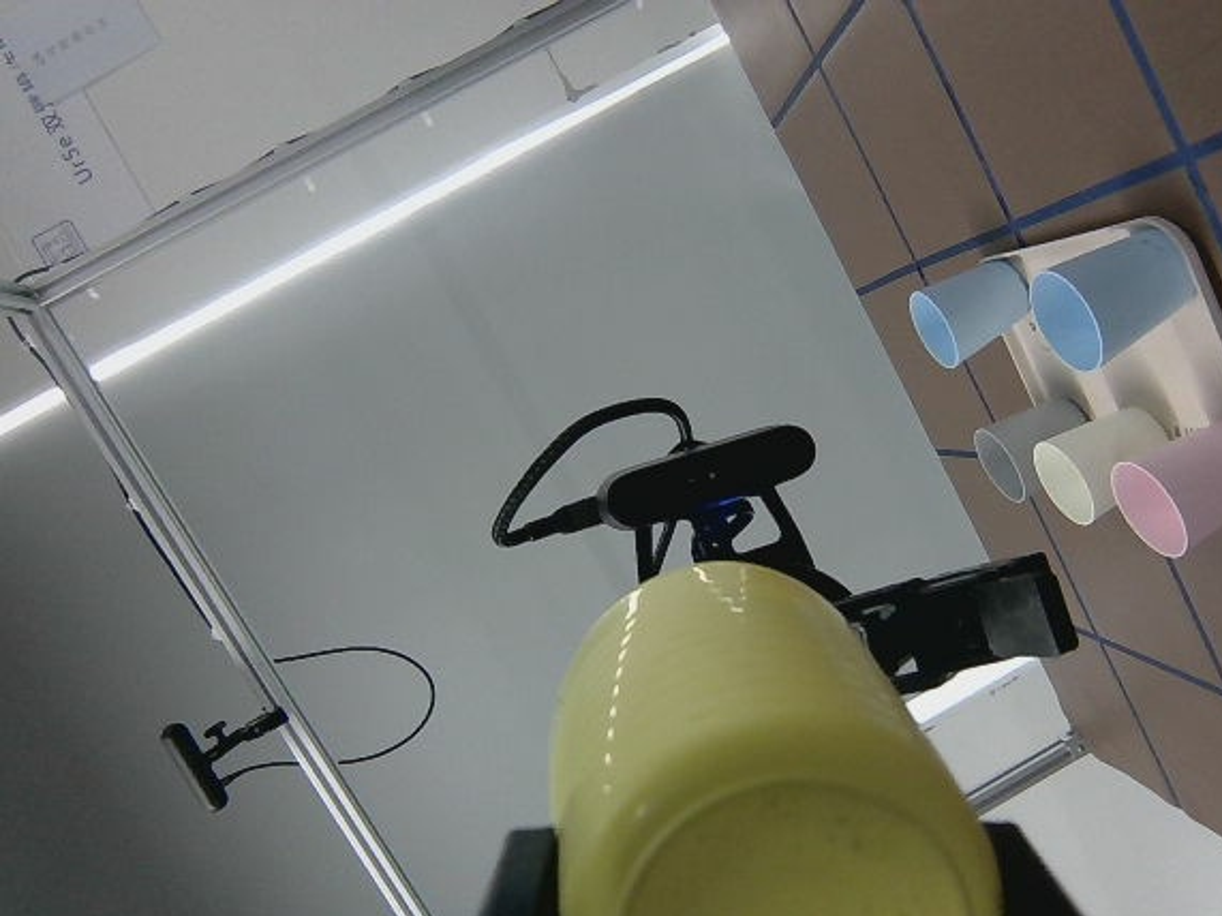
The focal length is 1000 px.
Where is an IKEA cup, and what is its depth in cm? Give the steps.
Pixel: (964, 311)
Edges: (957, 275), (987, 344)
Span in the image = √((987 − 957)² + (344 − 275)²) = 75 px
Physical span ≈ 6.6 cm
Distance from the camera = focal length × physical span ÷ span in the image = 1000 × 6.6 ÷ 75 = 88.0 cm
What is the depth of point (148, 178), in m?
2.246
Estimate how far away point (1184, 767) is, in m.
1.112
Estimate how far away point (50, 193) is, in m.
2.220
